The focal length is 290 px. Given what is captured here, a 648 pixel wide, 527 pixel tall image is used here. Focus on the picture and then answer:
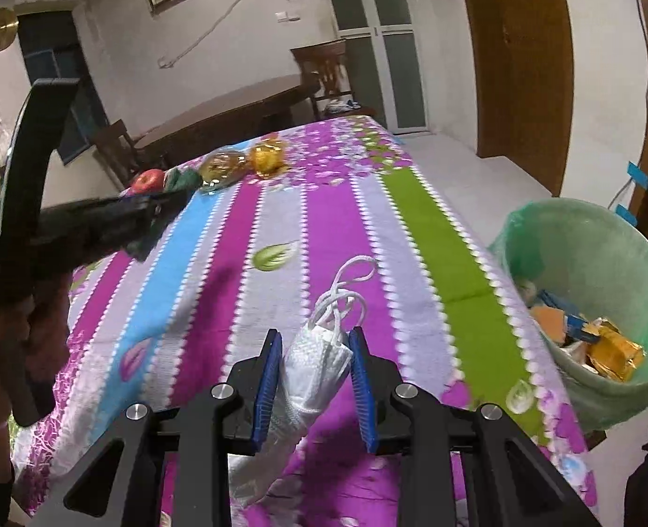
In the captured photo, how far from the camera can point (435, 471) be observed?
4.5 cm

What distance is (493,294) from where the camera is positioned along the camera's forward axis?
0.18 metres

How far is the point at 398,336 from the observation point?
175 mm

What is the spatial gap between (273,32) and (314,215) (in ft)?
7.27

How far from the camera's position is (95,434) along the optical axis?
0.15m

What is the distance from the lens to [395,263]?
0.736ft

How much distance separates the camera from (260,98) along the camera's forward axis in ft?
3.63

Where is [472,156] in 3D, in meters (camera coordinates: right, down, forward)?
(1.129, -0.799, 1.868)

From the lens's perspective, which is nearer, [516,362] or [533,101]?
[516,362]

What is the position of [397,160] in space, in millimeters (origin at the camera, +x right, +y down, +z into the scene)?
(99, -138, 363)

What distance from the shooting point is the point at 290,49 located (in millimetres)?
1769

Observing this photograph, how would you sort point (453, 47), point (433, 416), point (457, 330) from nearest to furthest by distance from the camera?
1. point (433, 416)
2. point (457, 330)
3. point (453, 47)

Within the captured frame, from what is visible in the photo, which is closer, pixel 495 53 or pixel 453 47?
pixel 495 53

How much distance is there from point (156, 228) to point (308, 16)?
7.615 ft

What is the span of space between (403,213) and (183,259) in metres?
0.24

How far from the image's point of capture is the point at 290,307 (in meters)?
0.21

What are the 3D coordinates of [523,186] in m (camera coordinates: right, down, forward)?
(1.286, -0.492, 1.479)

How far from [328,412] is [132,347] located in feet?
0.62

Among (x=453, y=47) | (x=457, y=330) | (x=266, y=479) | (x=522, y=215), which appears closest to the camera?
(x=266, y=479)

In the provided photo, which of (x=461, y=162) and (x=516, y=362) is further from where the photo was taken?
(x=461, y=162)

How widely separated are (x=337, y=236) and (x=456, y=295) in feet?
0.40

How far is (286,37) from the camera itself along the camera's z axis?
1.70m

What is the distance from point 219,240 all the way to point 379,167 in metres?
0.22
